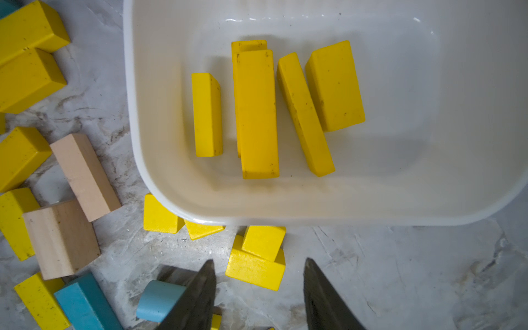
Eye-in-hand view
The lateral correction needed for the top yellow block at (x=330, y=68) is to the right.
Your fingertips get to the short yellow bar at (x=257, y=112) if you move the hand 0.1 in left, 2.3 in up and 3.1 in forward.
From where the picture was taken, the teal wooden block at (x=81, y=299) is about 7.2 in away.
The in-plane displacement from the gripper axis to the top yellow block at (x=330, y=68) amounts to 2.0 in right and 3.4 in up.
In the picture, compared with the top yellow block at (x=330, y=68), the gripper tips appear lower.
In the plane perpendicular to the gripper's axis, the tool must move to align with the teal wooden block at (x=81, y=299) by 7.0 in left and 4.1 in down.
